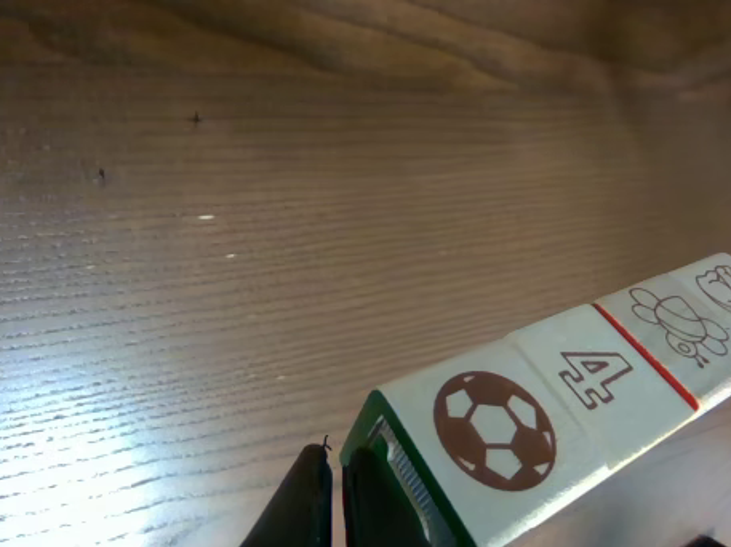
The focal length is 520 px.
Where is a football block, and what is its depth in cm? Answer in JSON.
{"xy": [504, 429], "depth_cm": 8.5}
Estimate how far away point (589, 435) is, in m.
0.088
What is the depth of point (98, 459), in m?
0.195
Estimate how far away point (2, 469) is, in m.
0.179
